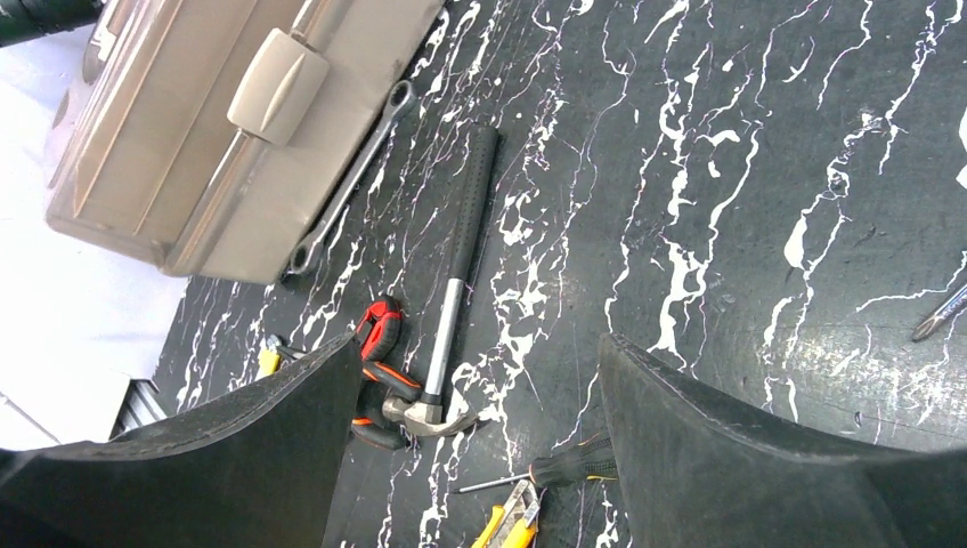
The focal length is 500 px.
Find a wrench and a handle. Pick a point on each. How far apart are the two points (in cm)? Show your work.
Wrench: at (400, 99), depth ≈ 50.4 cm
Handle: at (485, 136), depth ≈ 39.7 cm
Difference in the image plane ≈ 11.0 cm
Depth difference = 50.4 − 39.7 = 10.7 cm
Distance = √(difference in the image plane² + depth difference²) = √(11.0² + 10.7²) = 15.3 cm
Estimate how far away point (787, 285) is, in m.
0.249
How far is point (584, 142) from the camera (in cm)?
35.0
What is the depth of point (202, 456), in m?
0.065
